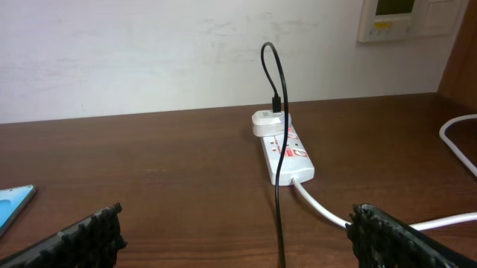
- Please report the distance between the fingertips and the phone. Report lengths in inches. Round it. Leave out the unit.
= 17
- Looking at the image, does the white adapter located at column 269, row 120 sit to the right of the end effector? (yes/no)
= Yes
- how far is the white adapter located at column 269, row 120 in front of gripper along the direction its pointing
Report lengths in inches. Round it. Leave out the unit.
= 13
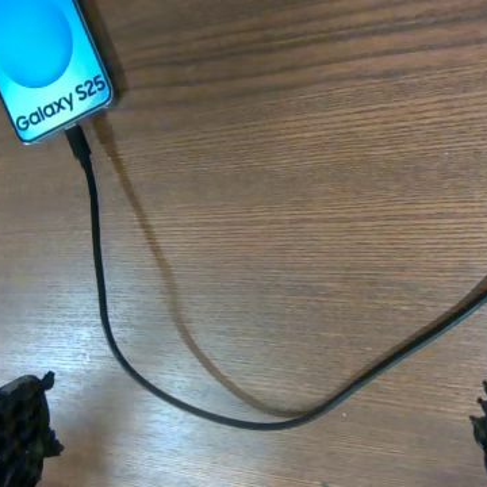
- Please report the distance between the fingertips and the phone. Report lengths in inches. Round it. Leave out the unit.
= 10
